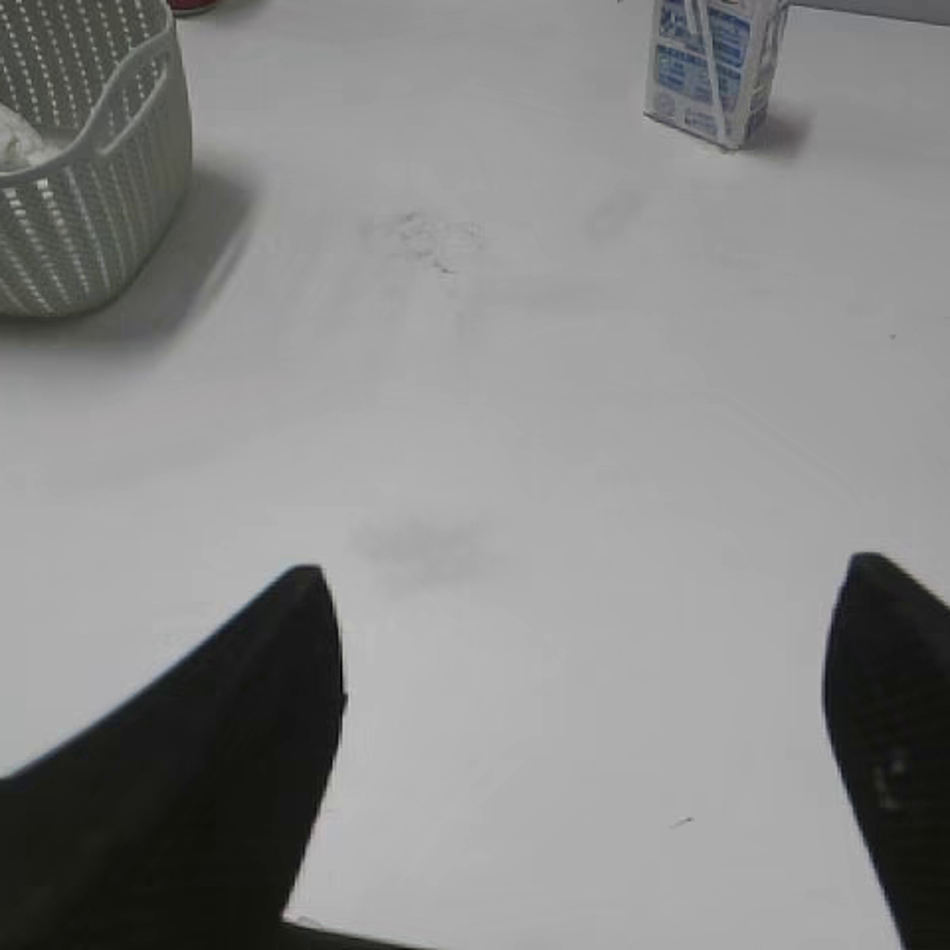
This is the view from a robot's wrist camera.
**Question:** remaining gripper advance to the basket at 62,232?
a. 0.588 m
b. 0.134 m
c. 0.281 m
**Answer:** c

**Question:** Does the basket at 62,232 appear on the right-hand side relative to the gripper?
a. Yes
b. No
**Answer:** b

